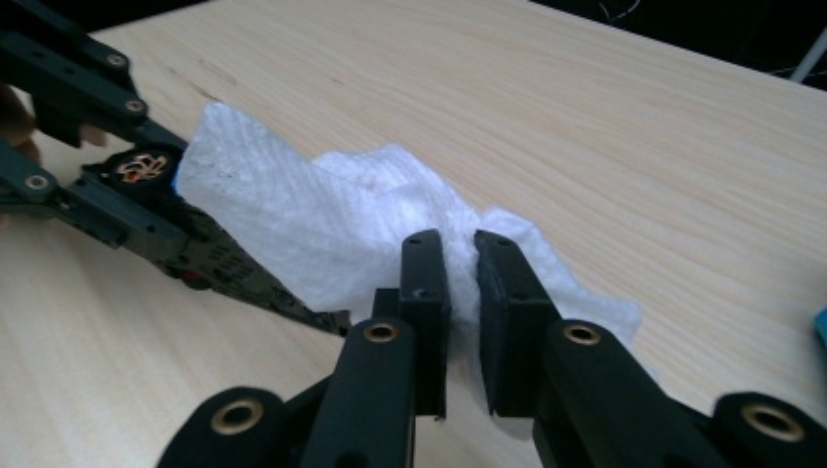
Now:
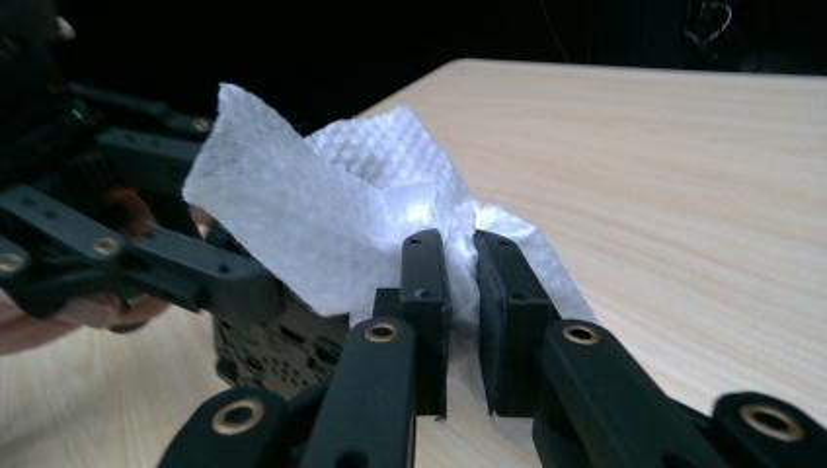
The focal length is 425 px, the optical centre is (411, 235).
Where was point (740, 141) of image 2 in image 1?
[617, 87]
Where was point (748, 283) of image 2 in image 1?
[594, 200]
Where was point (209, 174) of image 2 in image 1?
moved
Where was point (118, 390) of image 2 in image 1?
out of view
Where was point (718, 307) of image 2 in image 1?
[567, 216]
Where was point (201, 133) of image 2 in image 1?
moved
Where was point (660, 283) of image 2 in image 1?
[525, 192]
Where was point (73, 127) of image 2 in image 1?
moved
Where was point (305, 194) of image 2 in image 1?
moved
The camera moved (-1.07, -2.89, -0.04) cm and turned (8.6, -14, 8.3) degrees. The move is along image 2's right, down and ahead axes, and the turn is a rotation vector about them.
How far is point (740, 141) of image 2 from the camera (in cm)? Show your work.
Match in image 1: (617, 87)
Lens distortion: small
Without the rotation = (617, 87) rotated by (-8.6, 14, -8.3) degrees = (727, 100)
Parallax in y = 100 - 141 = -41 px
Pixels from centre = 100 - 235 = -135 px
Depth = (focal length × move down - pixels from centre × move ahead) / parallax = (425 × (-2.89) - (-135) × (-0.04)) / (-41) = (-1228.25 - 5.4) / (-41) = -1233.65 / (-41) = 30.1 cm
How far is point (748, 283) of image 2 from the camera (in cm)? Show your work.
Match in image 1: (594, 200)
Lens distortion: small
Without the rotation = (594, 200) rotated by (-8.6, 14, -8.3) degrees = (729, 225)
Parallax in y = 225 - 283 = -58 px
Pixels from centre = 225 - 235 = -10 px
Depth = (focal length × move down - pixels from centre × move ahead) / parallax = (425 × (-2.89) - (-10) × (-0.04)) / (-58) = (-1228.25 - 0.4) / (-58) = -1228.65 / (-58) = 21.2 cm
